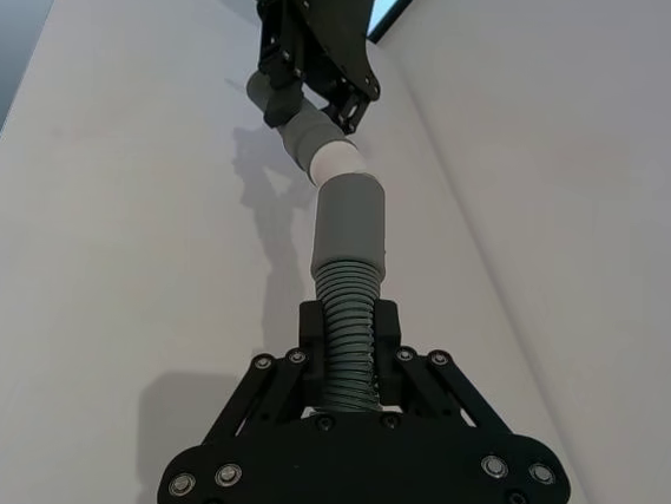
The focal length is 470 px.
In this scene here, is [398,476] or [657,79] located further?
[657,79]

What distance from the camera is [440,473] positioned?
10.9cm

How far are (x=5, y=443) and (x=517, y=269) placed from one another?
562mm

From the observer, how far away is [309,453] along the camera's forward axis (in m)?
0.113

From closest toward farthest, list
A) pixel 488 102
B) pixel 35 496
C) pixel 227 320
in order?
pixel 35 496 → pixel 227 320 → pixel 488 102

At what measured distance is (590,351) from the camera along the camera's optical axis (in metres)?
0.512

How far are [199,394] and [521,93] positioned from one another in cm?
61.6

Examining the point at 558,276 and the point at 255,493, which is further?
the point at 558,276

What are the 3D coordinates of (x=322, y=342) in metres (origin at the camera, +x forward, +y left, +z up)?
(0.159, 0.004, -0.031)

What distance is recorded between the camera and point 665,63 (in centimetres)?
50.9

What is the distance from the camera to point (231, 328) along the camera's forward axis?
29.8 centimetres

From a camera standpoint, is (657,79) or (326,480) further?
(657,79)

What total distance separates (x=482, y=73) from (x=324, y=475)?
0.749 m

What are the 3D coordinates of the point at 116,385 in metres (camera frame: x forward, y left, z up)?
(0.244, 0.117, -0.071)

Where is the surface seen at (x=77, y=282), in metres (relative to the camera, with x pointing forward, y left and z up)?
(0.267, 0.151, -0.018)

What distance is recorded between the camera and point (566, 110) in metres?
0.602

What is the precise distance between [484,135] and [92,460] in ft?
2.168

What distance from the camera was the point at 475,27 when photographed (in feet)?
2.510

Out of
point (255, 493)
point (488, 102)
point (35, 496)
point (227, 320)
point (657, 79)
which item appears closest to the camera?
point (255, 493)

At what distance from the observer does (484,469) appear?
109mm

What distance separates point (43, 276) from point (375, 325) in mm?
203

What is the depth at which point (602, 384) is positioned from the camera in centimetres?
49.5
